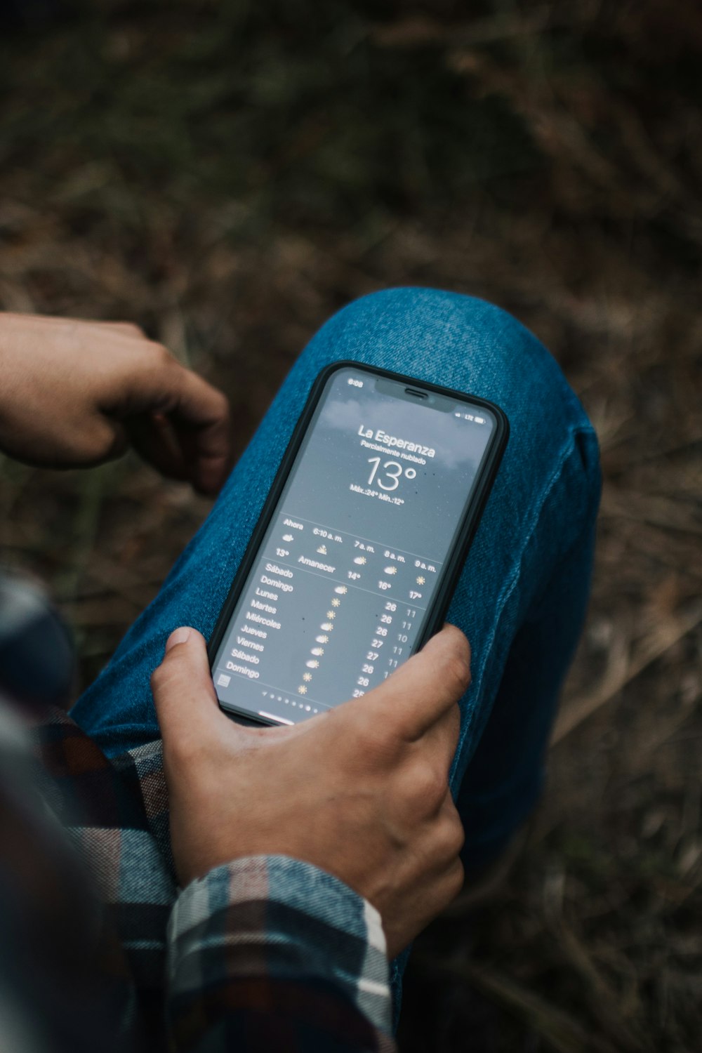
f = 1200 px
The estimated distance from the black phone case located at <460, 536> to the smartphone located at <354, 541> is 0.04 m.
The estimated distance from point <498, 613> to the shirt cuff located at <280, 932> is 0.17 m.
The estimated distance from point <364, 486> to point <66, 805> is 0.17 m.
Depth-wise, of the shirt cuff and the smartphone, the nearer is the shirt cuff.
The distance between the lens and the black phone case is 0.49 m.
Along the camera's viewing axis, point <66, 805> is 0.44 m out.
Relative to the camera, point <498, 613> sits at a depth of 0.50 m.
Point <180, 708> appears at a camera distance of 0.43 m.
